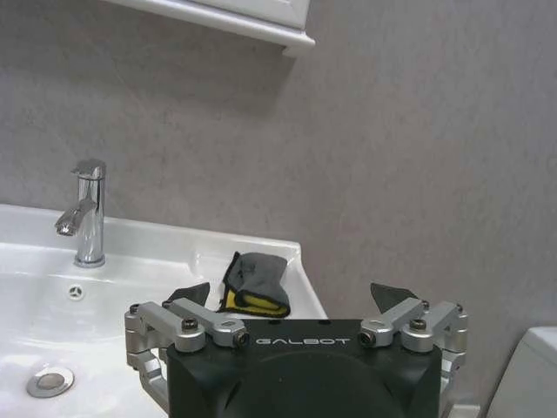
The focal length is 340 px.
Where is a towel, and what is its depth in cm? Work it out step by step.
Location: (258, 283)
Edge pixels: (223, 280), (283, 287)
Size in pixels = sqrt((283 - 223)**2 + (287 - 280)**2) = 60 px
Physical size ~ 10.9 cm
Depth = focal length * physical size / size in pixels = 340 * 10.9 / 60 = 61.8 cm
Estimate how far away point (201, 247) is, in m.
0.667
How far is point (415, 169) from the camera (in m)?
0.713
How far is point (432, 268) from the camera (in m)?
0.795
